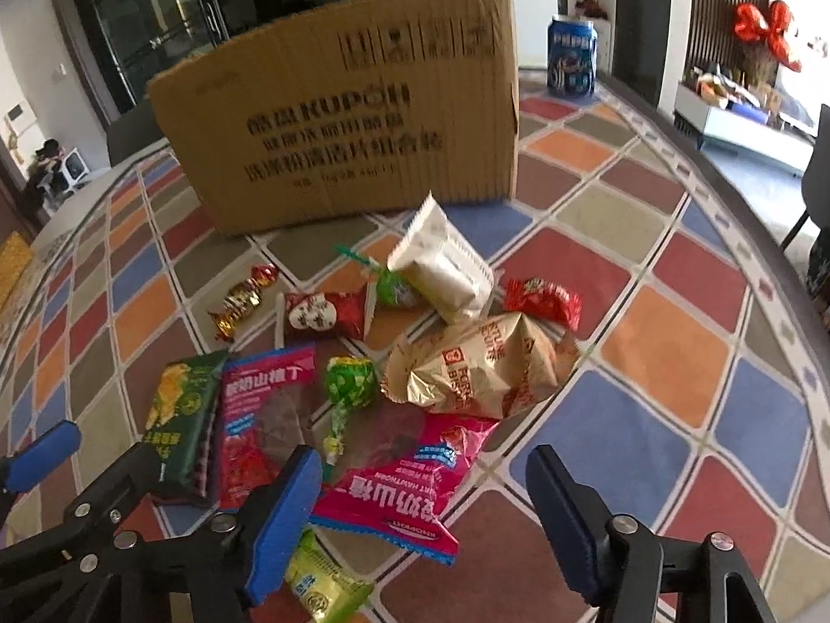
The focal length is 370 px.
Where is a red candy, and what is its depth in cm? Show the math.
Location: (538, 298)
Edge pixels: (505, 289), (581, 313)
Size in pixels = sqrt((581 - 505)**2 + (313 - 289)**2) = 80 px
Physical size ~ 4.1 cm
Distance = focal length * physical size / size in pixels = 370 * 4.1 / 80 = 19.0 cm
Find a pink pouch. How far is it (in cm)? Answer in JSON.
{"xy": [396, 502], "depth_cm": 11.8}
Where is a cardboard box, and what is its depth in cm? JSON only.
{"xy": [383, 99], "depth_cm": 17.2}
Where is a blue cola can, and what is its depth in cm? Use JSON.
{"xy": [565, 75], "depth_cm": 32.8}
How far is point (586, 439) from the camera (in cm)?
14.8
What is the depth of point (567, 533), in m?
0.08
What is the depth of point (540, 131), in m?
0.30
